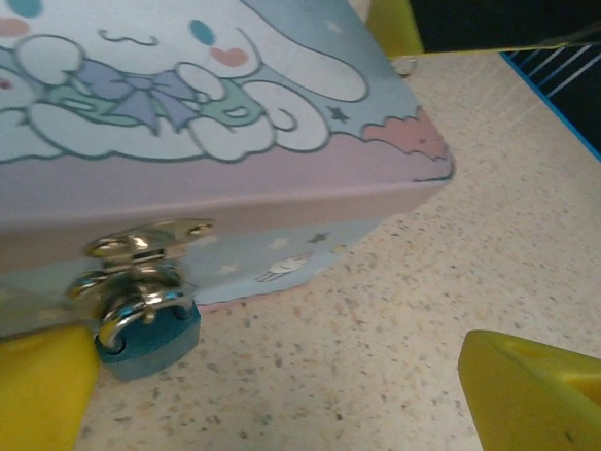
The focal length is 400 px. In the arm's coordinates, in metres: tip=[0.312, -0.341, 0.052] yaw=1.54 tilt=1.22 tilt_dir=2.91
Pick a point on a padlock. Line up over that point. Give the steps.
Padlock: pixel (148, 340)
Spot straight below the gripper: (214, 391)
Gap right in the image ≈ -0.028 m
Gap up in the image ≈ 0.000 m
Image right, in the arm's axes = (cos(yaw), sin(yaw)) = (cos(1.54), sin(1.54)) = (0.031, 1.000)
Image up, in the arm's axes = (-sin(yaw), cos(yaw)) = (-1.000, 0.031)
Move = gap right · image right + gap up · image up = -0.028 · (0.031, 1.000) + 0.000 · (-1.000, 0.031) = (-0.001, -0.028) m
Target = tip + move = (0.312, -0.341) + (-0.001, -0.028) = (0.311, -0.369) m
Length of the move = √((-0.001)² + (-0.028)²) = 0.028 m
Already lined up (within 0.02 m)? 0.028 ≥ 0.02, so no
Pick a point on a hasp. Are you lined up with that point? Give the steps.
Hasp: pixel (144, 247)
Spot straight below the gripper: (214, 391)
Gap right in the image ≈ -0.037 m
Gap up in the image ≈ 0.005 m
Image right, in the arm's axes = (cos(yaw), sin(yaw)) = (cos(1.54), sin(1.54)) = (0.031, 1.000)
Image up, in the arm's axes = (-sin(yaw), cos(yaw)) = (-1.000, 0.031)
Move = gap right · image right + gap up · image up = -0.037 · (0.031, 1.000) + 0.005 · (-1.000, 0.031) = (-0.006, -0.037) m
Target = tip + move = (0.312, -0.341) + (-0.006, -0.037) = (0.306, -0.378) m
Length of the move = √((-0.006)² + (-0.037)²) = 0.037 m
Lined up (within 0.02 m)? 0.037 ≥ 0.02, so no
